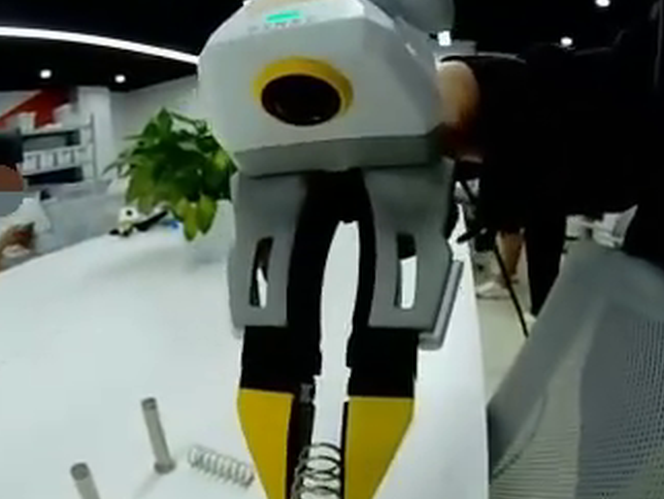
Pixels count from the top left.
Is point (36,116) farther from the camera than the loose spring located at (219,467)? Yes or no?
Yes.
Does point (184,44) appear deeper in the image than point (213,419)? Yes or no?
Yes.
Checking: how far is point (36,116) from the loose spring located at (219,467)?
Approx. 6.656 meters.
